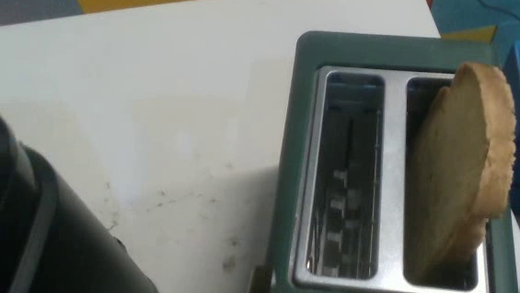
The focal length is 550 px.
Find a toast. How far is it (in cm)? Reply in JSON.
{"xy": [466, 163], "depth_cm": 27.4}
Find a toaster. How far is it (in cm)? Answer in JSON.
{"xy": [305, 145], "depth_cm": 31.8}
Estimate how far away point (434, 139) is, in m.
0.329
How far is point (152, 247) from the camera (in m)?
0.458
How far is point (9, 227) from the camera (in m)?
0.240
